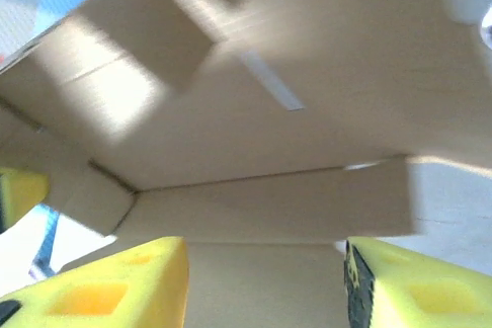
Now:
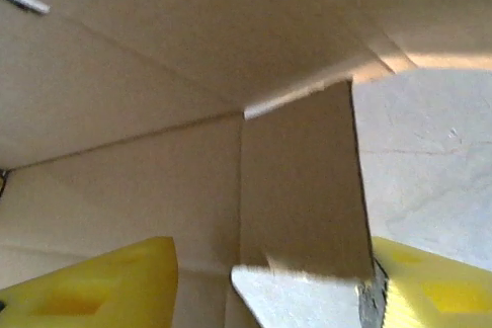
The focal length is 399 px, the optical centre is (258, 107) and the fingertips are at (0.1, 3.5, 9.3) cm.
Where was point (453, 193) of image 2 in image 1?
[457, 254]
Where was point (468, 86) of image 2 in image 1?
[471, 177]
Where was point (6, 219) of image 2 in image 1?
[138, 222]
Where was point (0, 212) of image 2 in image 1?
[132, 218]
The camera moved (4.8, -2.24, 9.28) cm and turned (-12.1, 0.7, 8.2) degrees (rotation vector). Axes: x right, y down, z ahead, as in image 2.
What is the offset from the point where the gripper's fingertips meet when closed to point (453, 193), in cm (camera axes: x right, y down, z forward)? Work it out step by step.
In image 1: (457, 254)
Lens distortion: small
Without the rotation = (457, 254) rotated by (12.1, -0.7, -8.2) degrees = (454, 136)
Disparity in y = 136 - 193 = -57 px
Pixels from centre = 136 - 107 = 29 px
Depth = (focal length × move down - pixels from centre × move ahead) / disparity = (399 × (-2.24) - 29 × 9.28) / (-57) = (-893.76 - 269.12) / (-57) = -1162.88 / (-57) = 20.4 cm
Right of the camera = (x - centre x) × depth / focal length = (453 - 258) × 20.4 / 399 = 10.0 cm
Down from the camera = (y - centre y) × depth / focal length = (193 - 107) × 20.4 / 399 = 4.4 cm
Offset = (right, down, depth) - fingertips = (10.0, 4.4, 20.4) - (0.1, 3.5, 9.3) = (9.9, 0.9, 11.1) cm
Would closing now pinch that exact spot? no
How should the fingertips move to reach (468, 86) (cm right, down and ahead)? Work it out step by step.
In image 1: (471, 177)
Lens distortion: small
Without the rotation = (471, 177) rotated by (12.1, -0.7, -8.2) degrees = (465, 62)
Disparity in y = 62 - 86 = -24 px
Pixels from centre = 62 - 107 = -45 px
Depth = (focal length × move down - pixels from centre × move ahead) / disparity = (399 × (-2.24) - (-45) × 9.28) / (-24) = (-893.76 - (-417.6)) / (-24) = -476.16 / (-24) = 19.8 cm
Right of the camera = (x - centre x) × depth / focal length = (468 - 258) × 19.8 / 399 = 10.4 cm
Down from the camera = (y - centre y) × depth / focal length = (86 - 107) × 19.8 / 399 = -1.0 cm
Offset = (right, down, depth) - fingertips = (10.4, -1.0, 19.8) - (0.1, 3.5, 9.3) = (10.3, -4.5, 10.5) cm
Would closing now pinch that exact spot? no
